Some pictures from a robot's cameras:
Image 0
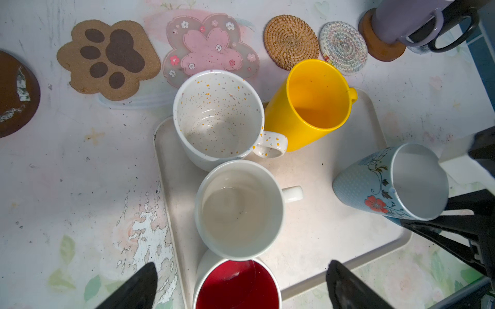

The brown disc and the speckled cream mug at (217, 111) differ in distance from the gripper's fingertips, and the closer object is the speckled cream mug.
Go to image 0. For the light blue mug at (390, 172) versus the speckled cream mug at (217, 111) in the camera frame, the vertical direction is down.
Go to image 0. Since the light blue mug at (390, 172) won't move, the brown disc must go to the right in the image to meet it.
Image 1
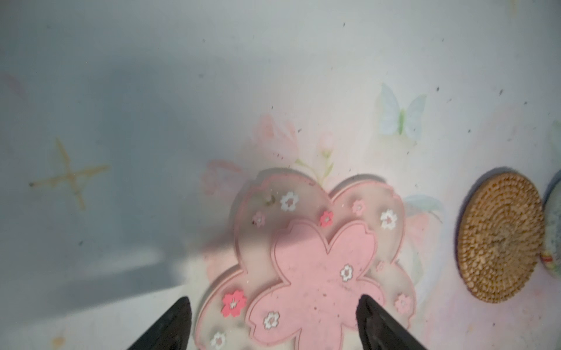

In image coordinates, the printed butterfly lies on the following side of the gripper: right.
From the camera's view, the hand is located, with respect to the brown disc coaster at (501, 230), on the left.
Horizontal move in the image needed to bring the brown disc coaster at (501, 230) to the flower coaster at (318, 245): left.
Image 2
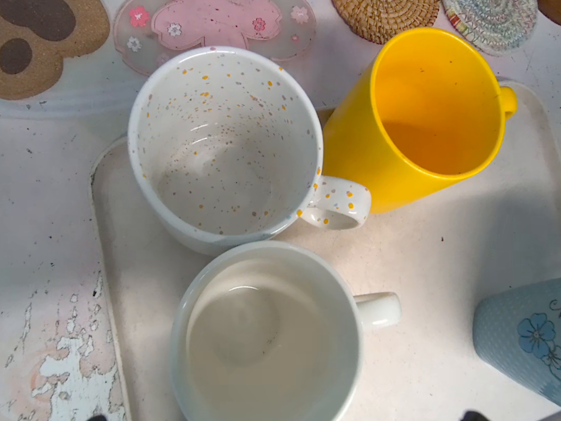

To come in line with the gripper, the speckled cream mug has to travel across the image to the right.
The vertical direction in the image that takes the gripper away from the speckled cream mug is down.
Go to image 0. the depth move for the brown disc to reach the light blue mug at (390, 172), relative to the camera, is closer
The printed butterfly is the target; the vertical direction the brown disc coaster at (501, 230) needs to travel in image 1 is up.
